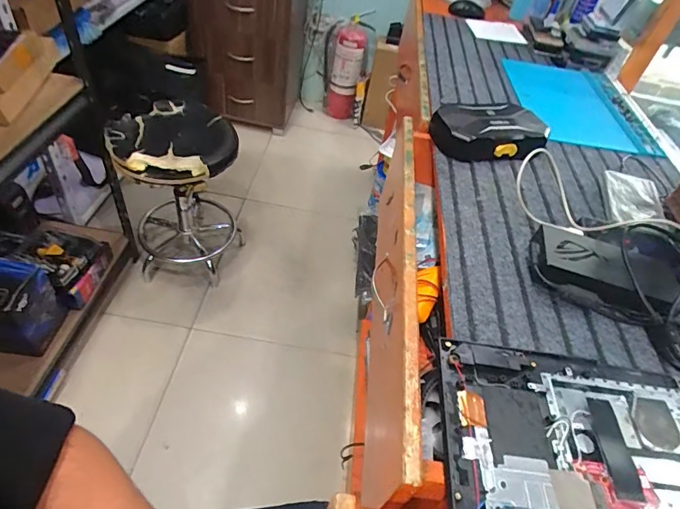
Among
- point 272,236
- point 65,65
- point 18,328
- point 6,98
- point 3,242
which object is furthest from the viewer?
point 272,236

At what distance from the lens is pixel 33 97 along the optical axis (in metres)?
0.90

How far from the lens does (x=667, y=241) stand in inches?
21.51

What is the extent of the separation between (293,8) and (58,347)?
4.717 ft

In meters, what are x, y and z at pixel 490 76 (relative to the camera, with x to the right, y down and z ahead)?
(0.333, -0.395, 0.958)

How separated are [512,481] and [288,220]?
4.574 ft

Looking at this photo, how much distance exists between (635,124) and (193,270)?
1251 millimetres

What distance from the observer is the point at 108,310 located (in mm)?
1274

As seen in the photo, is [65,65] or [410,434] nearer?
[410,434]

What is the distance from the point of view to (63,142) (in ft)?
5.00

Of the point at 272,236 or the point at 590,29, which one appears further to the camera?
the point at 272,236

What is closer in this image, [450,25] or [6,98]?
[6,98]

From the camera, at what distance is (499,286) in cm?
51.2

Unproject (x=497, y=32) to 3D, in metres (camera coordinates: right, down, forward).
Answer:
(0.414, -0.583, 1.135)

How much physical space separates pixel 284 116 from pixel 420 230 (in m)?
1.47

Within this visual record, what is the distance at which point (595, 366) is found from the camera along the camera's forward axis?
43.9 cm

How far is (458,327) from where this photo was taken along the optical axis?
46.4 centimetres

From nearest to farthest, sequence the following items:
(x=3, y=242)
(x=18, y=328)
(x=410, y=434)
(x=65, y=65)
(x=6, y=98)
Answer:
(x=410, y=434) → (x=6, y=98) → (x=18, y=328) → (x=65, y=65) → (x=3, y=242)

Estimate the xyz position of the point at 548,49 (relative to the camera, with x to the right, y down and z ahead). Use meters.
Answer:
(0.523, -0.515, 1.082)

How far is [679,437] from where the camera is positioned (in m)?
0.40

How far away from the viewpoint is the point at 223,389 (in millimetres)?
1218

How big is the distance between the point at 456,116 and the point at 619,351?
1.336ft

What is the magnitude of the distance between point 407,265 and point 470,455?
0.22 metres
